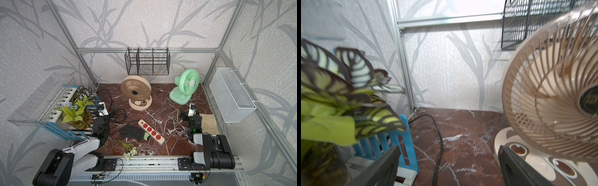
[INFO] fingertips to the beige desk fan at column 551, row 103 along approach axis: 90mm
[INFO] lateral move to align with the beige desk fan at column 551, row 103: Right by 178mm
